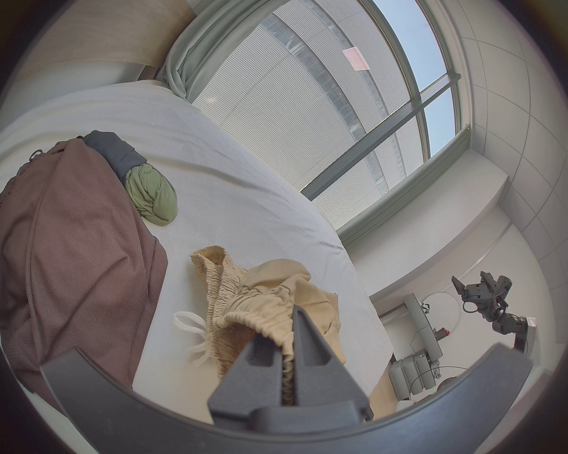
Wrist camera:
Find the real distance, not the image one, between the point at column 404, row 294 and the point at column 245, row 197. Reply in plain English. Between the point at column 404, row 294 and the point at column 245, row 197, the distance is 97.9 inches.
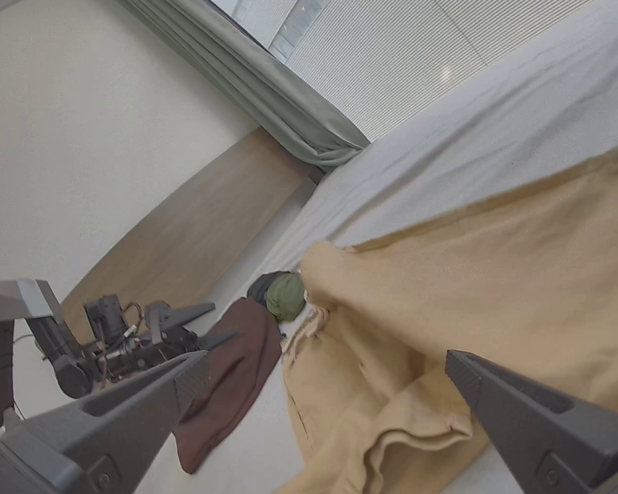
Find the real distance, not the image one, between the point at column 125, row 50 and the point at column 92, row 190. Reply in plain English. Between the point at column 125, row 50 and the point at column 92, row 190, the distance is 36.2 inches.
